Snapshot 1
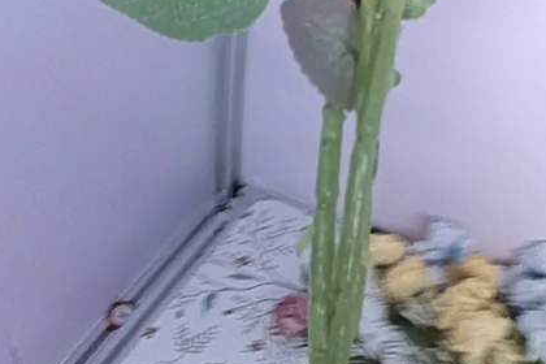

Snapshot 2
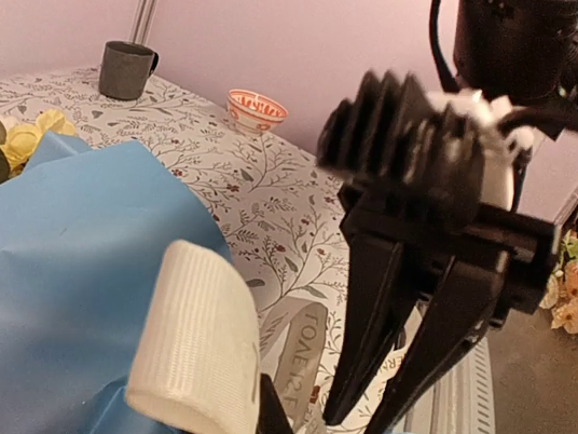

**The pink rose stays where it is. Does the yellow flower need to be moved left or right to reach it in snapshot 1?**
Left.

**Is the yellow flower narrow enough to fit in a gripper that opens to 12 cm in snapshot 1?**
Yes.

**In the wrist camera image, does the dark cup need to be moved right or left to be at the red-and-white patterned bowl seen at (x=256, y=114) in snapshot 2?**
Right.

